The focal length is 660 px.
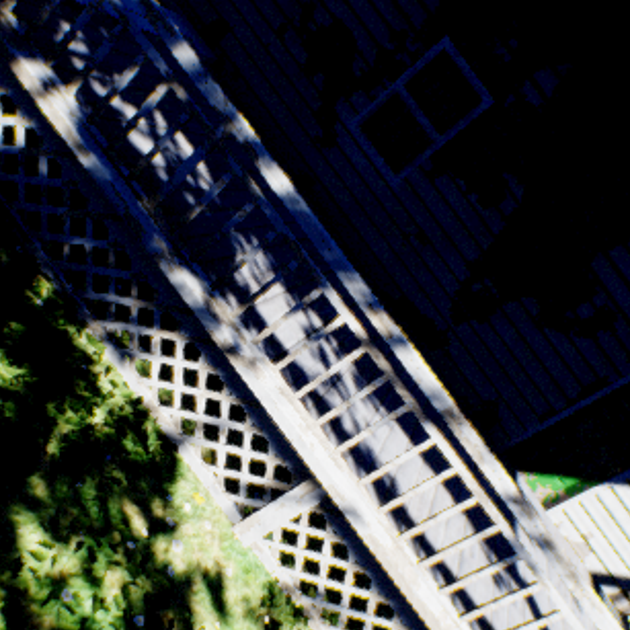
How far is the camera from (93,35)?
21.9 feet

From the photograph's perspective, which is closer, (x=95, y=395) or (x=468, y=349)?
(x=95, y=395)

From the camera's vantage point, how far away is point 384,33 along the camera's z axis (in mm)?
9134

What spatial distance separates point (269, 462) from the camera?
16.9ft

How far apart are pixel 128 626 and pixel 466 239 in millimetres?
6932

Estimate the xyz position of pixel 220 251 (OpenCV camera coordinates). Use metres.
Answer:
(-0.86, -0.54, 5.93)

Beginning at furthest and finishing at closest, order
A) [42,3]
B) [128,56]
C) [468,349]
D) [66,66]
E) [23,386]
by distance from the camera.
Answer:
1. [468,349]
2. [128,56]
3. [42,3]
4. [66,66]
5. [23,386]

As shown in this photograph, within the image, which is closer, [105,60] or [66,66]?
[66,66]

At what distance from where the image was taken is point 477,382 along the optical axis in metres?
9.52

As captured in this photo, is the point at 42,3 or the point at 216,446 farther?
the point at 42,3

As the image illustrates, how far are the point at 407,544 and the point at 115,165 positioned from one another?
3.79 meters

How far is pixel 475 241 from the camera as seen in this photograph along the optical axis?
9.23 m

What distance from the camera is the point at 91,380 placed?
5.02 m

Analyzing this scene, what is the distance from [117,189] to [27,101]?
112 centimetres

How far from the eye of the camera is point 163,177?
5.91 metres

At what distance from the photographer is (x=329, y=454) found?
4.94 m

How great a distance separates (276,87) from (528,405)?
568 cm

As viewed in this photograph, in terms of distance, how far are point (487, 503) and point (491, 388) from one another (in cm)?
496

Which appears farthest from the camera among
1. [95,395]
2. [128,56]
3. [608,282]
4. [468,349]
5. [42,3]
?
[468,349]

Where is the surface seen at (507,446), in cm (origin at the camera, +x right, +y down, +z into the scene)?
(274, 194, 953)

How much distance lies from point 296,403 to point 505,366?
5205mm

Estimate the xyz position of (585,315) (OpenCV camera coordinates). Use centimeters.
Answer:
(351, 7, 900)

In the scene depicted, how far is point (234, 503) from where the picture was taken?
5.33 m
